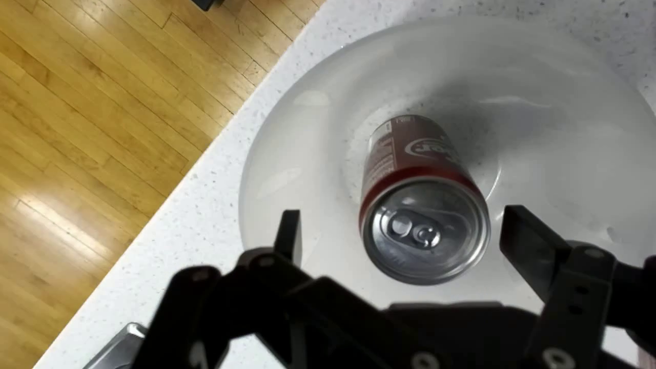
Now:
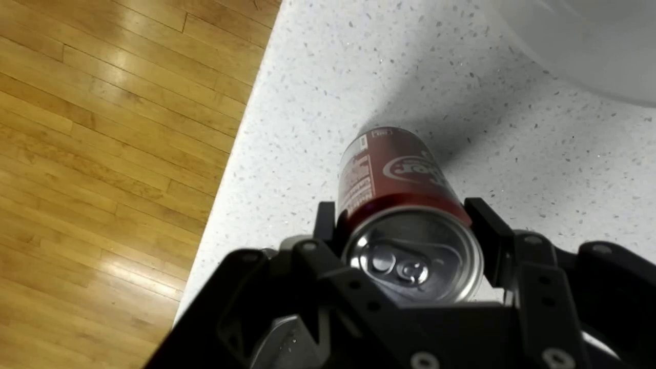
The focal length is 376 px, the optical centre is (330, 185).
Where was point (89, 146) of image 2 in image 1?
[36, 100]
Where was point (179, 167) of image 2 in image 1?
[122, 148]
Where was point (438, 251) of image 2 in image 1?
moved
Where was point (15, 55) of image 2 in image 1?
out of view
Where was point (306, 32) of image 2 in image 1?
[192, 193]
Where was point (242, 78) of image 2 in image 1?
[207, 87]
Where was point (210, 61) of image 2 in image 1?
[181, 63]
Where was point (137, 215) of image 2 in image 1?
[66, 179]
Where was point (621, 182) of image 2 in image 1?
hidden
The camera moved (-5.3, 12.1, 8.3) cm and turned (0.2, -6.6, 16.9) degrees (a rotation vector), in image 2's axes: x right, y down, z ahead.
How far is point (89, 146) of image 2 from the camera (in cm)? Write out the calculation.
Same point in image 1: (36, 100)
Lens distortion: small
Corrected for the turn = (36, 100) rotated by (-0.2, 6.6, -16.9) degrees = (89, 184)
Disparity in y = 184 - 146 = 38 px
Pixels from centre = 184 - 185 = -1 px
Depth = (focal length * move down - pixels from centre * move ahead) / disparity = (376 * 12.1 - (-1) * 8.3) / 38 = (4549.6 - (-8.3)) / 38 = 4557.9 / 38 = 119.9 cm
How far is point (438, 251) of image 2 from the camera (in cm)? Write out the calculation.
Same point in image 1: it moved, so can't triangulate
Depth by eye: about 13.9 cm
